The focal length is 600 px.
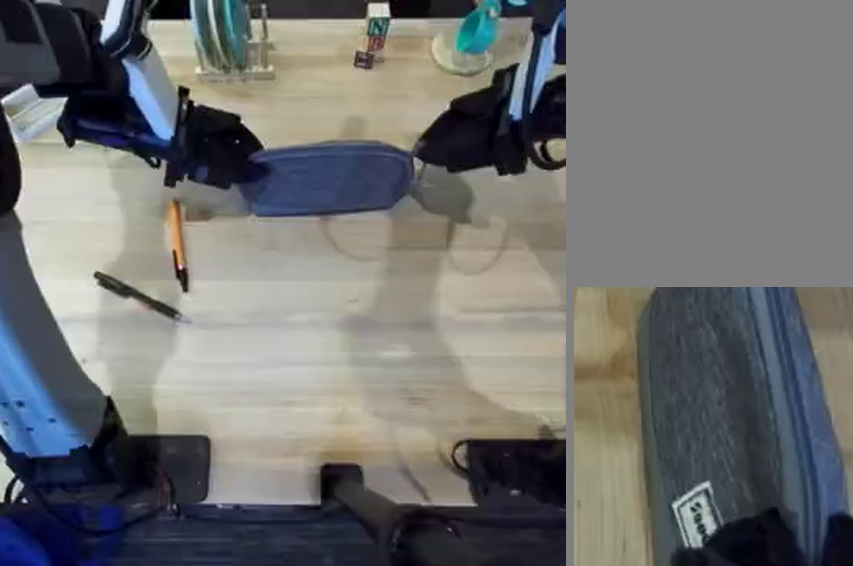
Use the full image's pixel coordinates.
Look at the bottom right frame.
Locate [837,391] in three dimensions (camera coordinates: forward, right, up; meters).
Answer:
(0.343, 0.068, 0.019)

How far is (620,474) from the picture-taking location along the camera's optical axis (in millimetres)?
293

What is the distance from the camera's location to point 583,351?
13.49 inches

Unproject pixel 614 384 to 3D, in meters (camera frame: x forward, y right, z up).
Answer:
(0.330, -0.055, 0.023)

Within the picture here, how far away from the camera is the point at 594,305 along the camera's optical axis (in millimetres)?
368

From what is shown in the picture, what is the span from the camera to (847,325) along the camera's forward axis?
378mm

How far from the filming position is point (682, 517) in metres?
0.23

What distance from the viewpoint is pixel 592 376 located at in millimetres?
332

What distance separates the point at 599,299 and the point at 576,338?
0.04m

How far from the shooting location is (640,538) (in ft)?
0.89

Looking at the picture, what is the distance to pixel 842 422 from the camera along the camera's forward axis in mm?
329
